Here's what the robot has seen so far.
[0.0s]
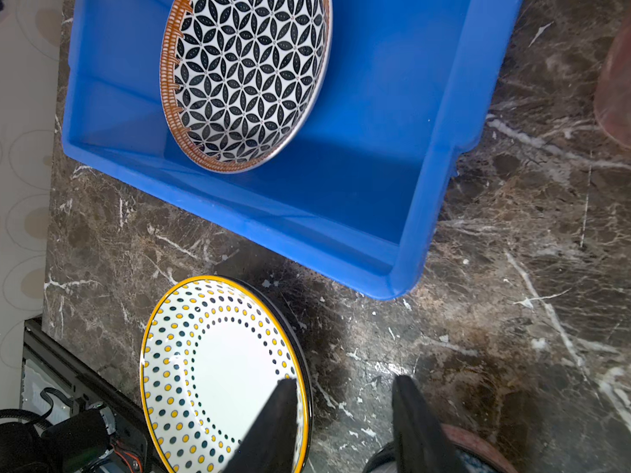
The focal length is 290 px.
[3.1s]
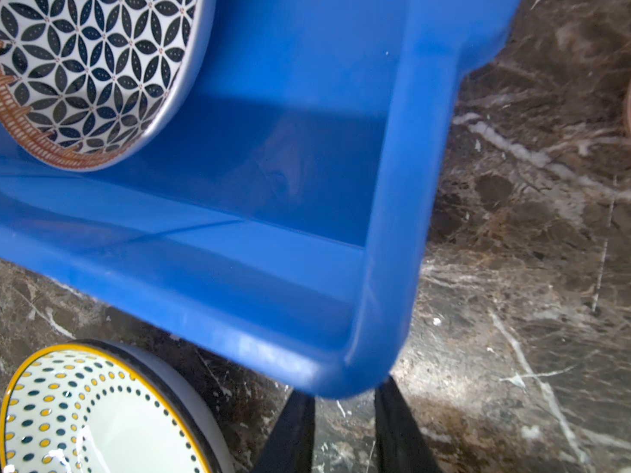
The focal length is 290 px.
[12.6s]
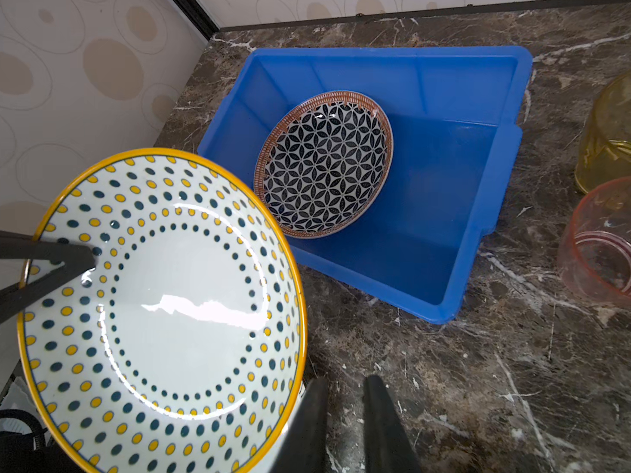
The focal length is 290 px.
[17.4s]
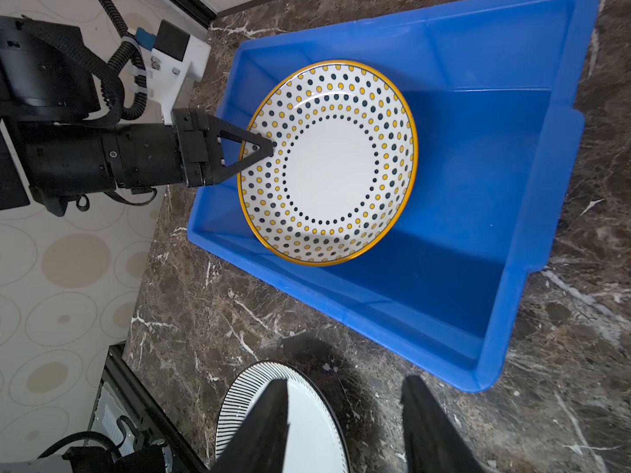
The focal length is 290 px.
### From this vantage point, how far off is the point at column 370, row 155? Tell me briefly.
Roughly 31.2 centimeters from the viewpoint.

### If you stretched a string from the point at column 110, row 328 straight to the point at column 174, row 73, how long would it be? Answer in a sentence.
My estimate is 61.3 centimeters.

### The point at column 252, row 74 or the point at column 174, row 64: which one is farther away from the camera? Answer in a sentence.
My answer is the point at column 252, row 74.

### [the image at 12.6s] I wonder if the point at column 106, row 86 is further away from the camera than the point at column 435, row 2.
yes

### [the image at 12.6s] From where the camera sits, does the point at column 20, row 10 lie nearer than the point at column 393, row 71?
no

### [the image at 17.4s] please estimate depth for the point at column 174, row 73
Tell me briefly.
Roughly 30.0 centimeters from the viewpoint.

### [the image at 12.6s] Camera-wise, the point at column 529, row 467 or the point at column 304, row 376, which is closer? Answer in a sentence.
The closer one is the point at column 529, row 467.

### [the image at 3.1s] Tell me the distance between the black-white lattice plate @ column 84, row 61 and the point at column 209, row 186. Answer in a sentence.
I get 11.9 centimeters.

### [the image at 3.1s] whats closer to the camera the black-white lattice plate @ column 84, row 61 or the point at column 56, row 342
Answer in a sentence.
Pretty sure it's the black-white lattice plate @ column 84, row 61.

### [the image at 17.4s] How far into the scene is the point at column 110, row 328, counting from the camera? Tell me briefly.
Depth: 70.1 centimeters.

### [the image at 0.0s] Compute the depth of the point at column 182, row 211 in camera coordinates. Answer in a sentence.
It's about 37.5 centimeters away.

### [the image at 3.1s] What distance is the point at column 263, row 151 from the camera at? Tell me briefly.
Estimated at 17.4 centimeters.

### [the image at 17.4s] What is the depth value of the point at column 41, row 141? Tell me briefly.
25.3 centimeters or so.

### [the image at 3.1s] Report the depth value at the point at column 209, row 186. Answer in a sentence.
The camera is 19.3 centimeters from the point at column 209, row 186.

